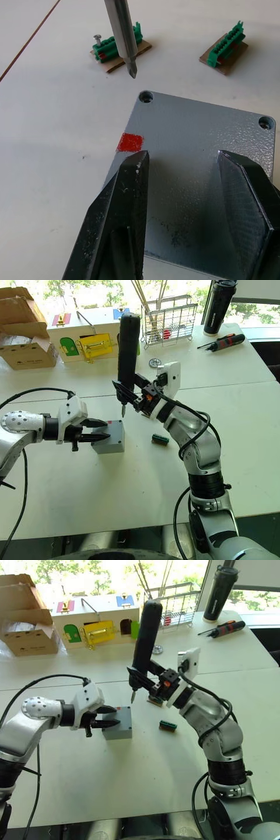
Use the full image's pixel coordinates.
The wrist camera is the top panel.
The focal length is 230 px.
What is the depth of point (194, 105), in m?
0.115
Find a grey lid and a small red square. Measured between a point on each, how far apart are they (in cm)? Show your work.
Grey lid: pixel (198, 151), depth ≈ 10.4 cm
Small red square: pixel (129, 142), depth ≈ 10.7 cm
Difference across the image ≈ 3.2 cm
Depth difference = 10.7 - 10.4 = 0.3 cm
Distance = √(difference across the image² + depth difference²) = √(3.2² + 0.3²) = 3.2 cm
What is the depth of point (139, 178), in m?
0.075
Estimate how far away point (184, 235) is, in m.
0.087
